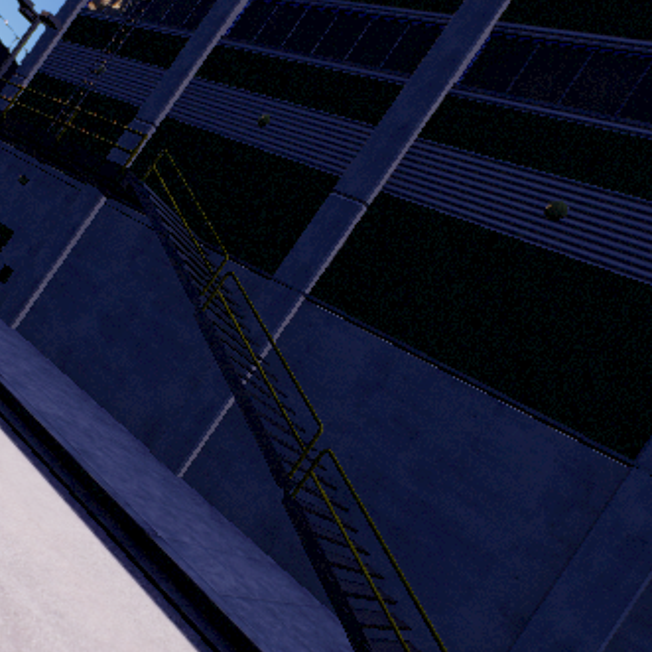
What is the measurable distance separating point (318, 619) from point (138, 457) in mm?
4891

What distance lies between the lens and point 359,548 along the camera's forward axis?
441 inches

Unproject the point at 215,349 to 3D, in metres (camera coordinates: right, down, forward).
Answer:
(-2.09, 0.45, 11.46)

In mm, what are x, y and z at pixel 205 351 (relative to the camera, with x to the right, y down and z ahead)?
(-2954, 633, 14843)

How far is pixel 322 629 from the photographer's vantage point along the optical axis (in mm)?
9928

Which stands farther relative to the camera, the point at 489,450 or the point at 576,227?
the point at 576,227

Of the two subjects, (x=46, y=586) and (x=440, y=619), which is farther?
(x=440, y=619)

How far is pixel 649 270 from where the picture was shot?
12.2m

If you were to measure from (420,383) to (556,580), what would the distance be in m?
4.07

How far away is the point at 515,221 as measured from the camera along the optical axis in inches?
529

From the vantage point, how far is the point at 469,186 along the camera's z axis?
14.2m

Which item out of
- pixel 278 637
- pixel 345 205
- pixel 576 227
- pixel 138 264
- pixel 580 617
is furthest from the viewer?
pixel 138 264

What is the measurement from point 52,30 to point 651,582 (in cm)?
2523

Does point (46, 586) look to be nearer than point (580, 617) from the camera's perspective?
Yes

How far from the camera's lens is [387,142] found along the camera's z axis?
15.2 meters

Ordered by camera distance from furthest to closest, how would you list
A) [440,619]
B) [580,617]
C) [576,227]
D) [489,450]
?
[576,227] > [489,450] > [440,619] > [580,617]

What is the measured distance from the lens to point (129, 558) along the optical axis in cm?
783

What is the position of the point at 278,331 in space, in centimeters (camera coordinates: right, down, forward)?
(-115, 16, 1421)

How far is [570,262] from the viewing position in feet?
41.7

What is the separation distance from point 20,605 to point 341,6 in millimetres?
17237

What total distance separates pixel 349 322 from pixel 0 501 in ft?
27.9

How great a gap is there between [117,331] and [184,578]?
378 inches

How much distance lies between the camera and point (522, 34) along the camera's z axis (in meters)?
15.3
